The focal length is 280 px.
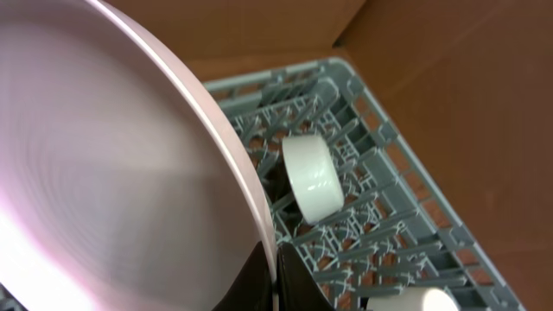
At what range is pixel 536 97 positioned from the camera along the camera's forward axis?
0.430 meters

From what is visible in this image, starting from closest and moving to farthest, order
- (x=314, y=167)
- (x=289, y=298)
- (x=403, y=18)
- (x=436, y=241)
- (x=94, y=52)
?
1. (x=289, y=298)
2. (x=94, y=52)
3. (x=314, y=167)
4. (x=436, y=241)
5. (x=403, y=18)

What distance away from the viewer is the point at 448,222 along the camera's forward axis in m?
0.414

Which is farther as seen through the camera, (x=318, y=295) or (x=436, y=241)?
(x=436, y=241)

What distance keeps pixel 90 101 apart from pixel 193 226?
6.0 centimetres

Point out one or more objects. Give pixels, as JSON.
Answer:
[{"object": "plate", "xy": [104, 174]}]

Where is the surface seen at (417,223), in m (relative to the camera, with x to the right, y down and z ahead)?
(0.230, 0.111, 0.448)

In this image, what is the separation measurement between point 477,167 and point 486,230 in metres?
0.126

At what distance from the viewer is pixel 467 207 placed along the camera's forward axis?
55.0cm

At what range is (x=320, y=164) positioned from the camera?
313mm

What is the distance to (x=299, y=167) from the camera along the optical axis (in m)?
0.311

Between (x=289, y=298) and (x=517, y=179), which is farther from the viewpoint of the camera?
(x=517, y=179)

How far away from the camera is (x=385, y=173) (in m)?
0.464

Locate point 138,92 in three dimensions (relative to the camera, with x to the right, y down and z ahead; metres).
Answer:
(-0.045, -0.020, 0.093)

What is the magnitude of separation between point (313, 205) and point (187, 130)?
0.241m

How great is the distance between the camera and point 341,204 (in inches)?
13.33

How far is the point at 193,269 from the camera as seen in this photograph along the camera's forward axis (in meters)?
0.116
